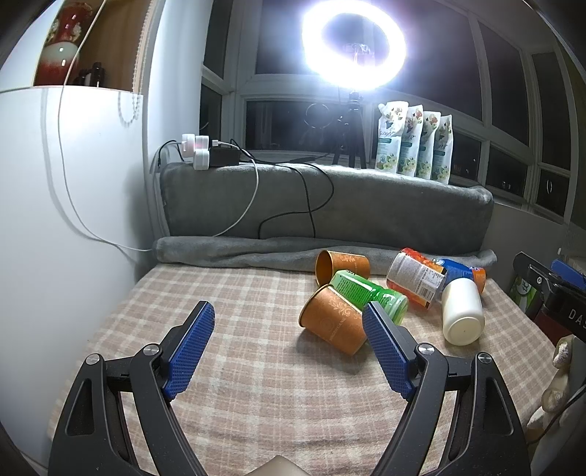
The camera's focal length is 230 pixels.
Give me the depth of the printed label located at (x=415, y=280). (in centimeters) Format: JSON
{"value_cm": 31.4}
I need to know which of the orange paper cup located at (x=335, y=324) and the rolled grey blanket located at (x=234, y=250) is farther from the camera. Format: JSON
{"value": "rolled grey blanket"}
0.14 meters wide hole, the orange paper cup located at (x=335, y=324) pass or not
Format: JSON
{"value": true}
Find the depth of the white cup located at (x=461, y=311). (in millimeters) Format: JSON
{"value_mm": 229}
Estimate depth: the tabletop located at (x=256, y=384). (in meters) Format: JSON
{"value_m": 0.209}
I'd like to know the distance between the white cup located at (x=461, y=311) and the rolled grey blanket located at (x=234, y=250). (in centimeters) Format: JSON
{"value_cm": 40.4}
